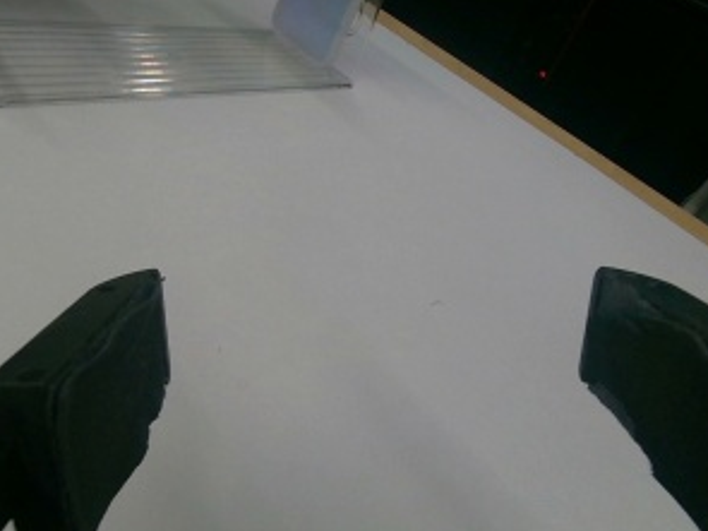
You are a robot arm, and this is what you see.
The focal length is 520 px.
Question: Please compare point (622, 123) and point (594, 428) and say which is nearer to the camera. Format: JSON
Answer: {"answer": "point (594, 428)"}

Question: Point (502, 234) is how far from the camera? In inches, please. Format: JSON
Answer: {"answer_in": 12.0}

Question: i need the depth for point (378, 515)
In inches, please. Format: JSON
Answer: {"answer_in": 6.3}

